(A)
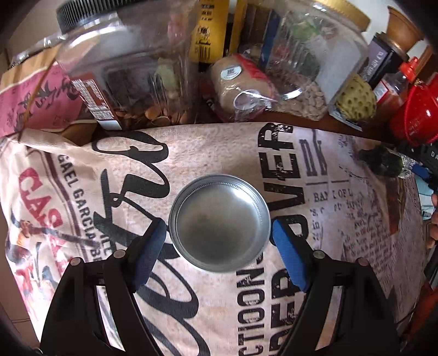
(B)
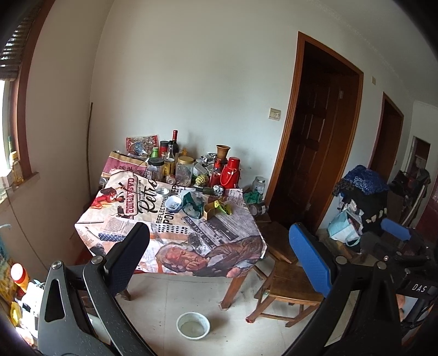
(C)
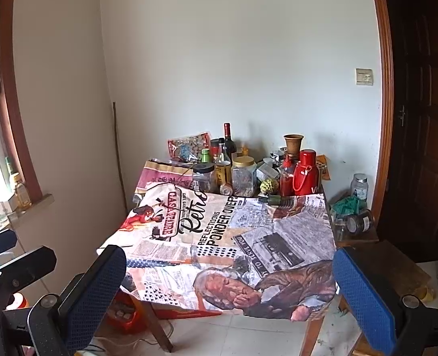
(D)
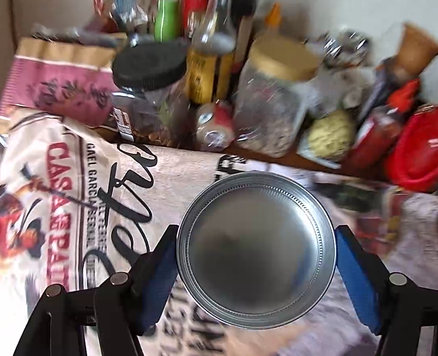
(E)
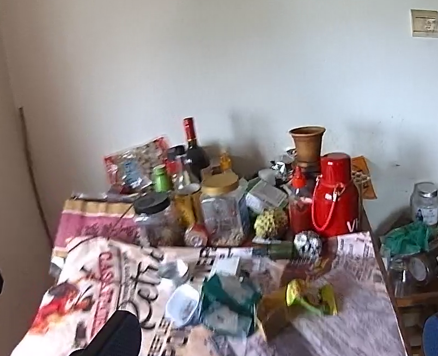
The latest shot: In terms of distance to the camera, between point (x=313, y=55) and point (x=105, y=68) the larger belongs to point (x=105, y=68).
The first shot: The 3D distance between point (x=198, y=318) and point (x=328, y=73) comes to 288 millimetres.
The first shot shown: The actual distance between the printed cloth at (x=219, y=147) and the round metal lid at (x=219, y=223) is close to 59 millimetres.
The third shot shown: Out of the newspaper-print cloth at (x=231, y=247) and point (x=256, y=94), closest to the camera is the newspaper-print cloth at (x=231, y=247).
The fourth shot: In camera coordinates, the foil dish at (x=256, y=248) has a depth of 108 millimetres.
